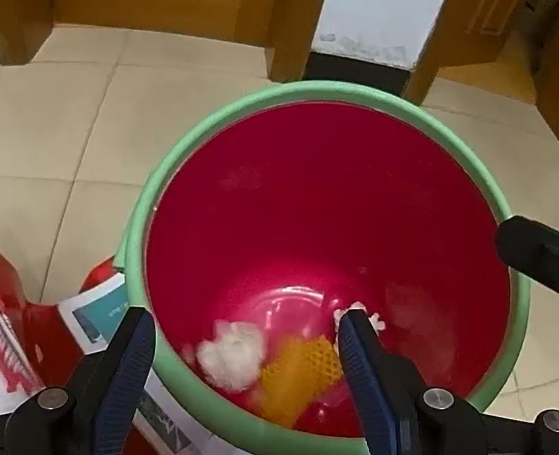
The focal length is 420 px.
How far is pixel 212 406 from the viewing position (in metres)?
0.17

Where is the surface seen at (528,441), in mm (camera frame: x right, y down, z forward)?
(53, 45, 68)

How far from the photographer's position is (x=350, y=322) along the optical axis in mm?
114

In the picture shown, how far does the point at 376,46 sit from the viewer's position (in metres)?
1.18

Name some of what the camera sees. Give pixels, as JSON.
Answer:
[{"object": "bin", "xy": [495, 180]}]

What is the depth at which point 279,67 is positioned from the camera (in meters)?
1.22

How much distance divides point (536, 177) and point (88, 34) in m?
1.68

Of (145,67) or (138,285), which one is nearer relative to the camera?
(138,285)

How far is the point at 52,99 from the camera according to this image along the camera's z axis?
100.8 cm

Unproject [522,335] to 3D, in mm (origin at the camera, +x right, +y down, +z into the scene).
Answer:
(140, 62, 203)

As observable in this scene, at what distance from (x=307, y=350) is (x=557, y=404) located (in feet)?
2.70

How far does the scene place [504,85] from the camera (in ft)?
5.51

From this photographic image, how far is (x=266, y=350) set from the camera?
0.41 m

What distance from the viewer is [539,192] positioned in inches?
49.81

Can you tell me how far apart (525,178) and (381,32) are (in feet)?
2.35

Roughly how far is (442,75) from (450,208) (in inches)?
58.76

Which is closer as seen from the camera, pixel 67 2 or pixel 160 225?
pixel 160 225

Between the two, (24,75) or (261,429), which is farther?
(24,75)
